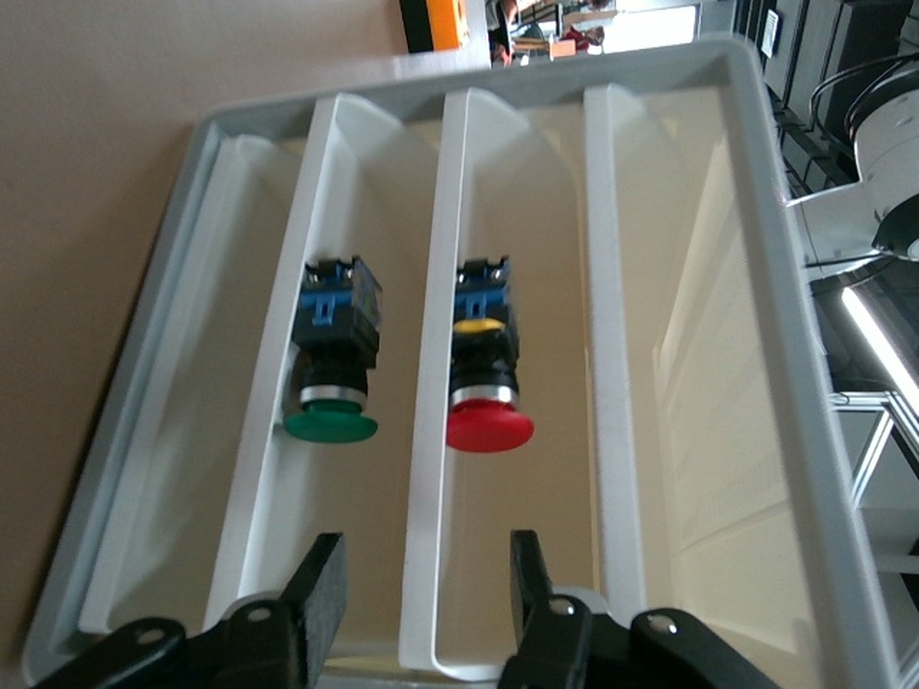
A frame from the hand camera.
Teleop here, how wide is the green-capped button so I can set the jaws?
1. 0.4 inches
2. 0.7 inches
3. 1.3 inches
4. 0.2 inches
3
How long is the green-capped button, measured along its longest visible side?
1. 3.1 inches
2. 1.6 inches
1
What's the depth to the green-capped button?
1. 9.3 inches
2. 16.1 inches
1
